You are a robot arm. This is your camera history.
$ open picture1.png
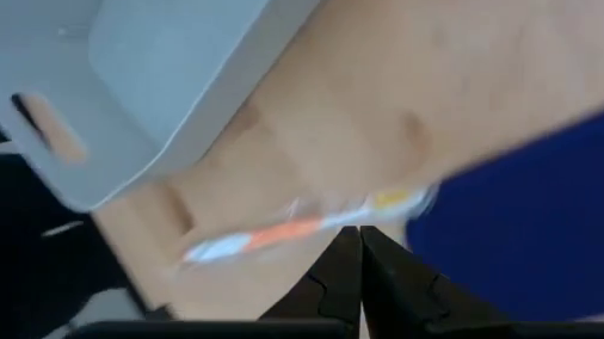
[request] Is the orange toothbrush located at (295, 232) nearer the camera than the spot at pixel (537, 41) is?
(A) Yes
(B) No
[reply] (B) No
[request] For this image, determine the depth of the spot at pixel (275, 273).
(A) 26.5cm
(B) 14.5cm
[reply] (A) 26.5cm
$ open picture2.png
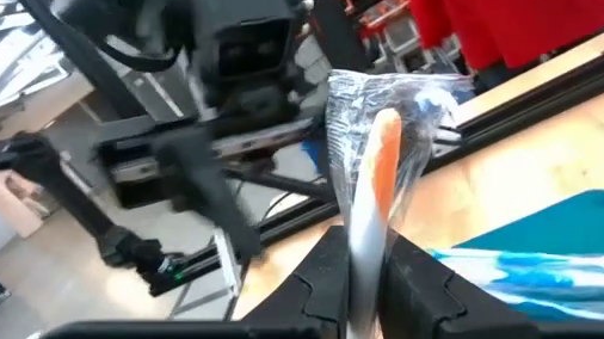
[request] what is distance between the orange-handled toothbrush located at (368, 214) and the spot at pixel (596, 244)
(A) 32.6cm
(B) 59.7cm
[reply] (A) 32.6cm
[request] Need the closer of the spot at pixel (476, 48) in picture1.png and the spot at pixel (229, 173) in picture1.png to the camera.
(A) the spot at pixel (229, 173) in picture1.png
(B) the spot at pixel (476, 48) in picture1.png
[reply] (B) the spot at pixel (476, 48) in picture1.png
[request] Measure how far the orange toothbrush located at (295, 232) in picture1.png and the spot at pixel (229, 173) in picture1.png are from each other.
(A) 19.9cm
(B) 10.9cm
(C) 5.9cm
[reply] (C) 5.9cm
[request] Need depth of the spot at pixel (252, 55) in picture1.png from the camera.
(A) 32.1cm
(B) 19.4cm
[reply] (B) 19.4cm
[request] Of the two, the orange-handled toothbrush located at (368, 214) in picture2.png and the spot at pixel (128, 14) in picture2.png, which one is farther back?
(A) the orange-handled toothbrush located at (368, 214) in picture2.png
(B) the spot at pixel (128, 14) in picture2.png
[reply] (B) the spot at pixel (128, 14) in picture2.png
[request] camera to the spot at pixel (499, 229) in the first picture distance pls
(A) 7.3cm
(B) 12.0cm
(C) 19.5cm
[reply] (C) 19.5cm
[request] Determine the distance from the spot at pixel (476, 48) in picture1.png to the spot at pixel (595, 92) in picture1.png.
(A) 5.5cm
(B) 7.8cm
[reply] (A) 5.5cm
